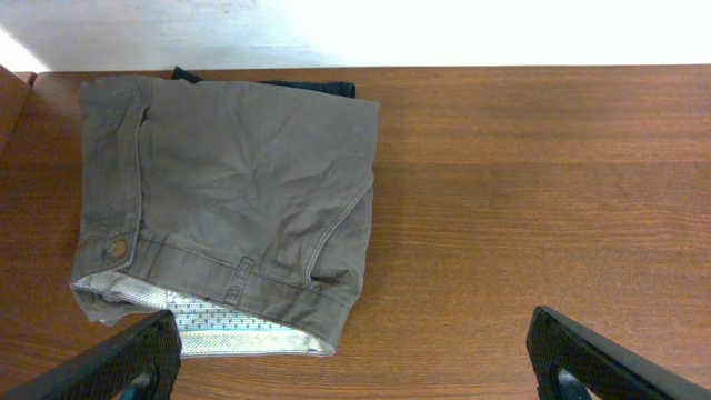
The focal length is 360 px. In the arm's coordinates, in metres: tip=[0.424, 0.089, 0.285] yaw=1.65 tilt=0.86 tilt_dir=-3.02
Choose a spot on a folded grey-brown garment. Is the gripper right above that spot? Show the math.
Folded grey-brown garment: pixel (232, 177)
Where the gripper would land: (369, 347)
Error right in the image ≈ -0.130 m
Error up in the image ≈ 0.153 m
Image right, in the arm's axes = (cos(yaw), sin(yaw)) = (cos(1.65), sin(1.65)) = (-0.079, 0.997)
Image up, in the arm's axes = (-sin(yaw), cos(yaw)) = (-0.997, -0.079)
Move = error right × image right + error up × image up = -0.130 × (-0.079, 0.997) + 0.153 × (-0.997, -0.079) = (-0.142, -0.142) m
Target = tip + move = (0.424, 0.089) + (-0.142, -0.142) = (0.282, -0.053) m
Distance to move = √((-0.142)² + (-0.142)²) = 0.201 m
Lined up (within 0.02 m)? 0.201 ≥ 0.02, so no
